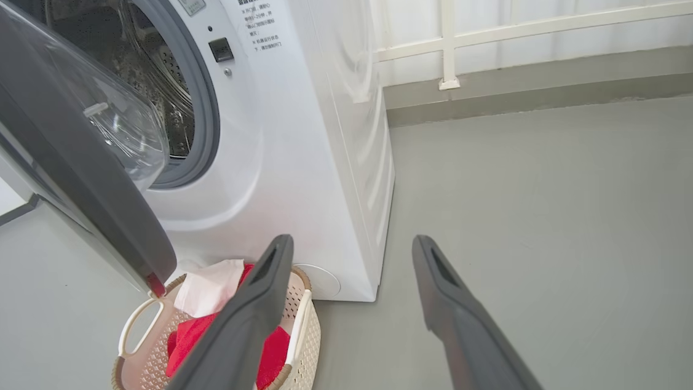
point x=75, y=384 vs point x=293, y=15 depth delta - 30.8 cm
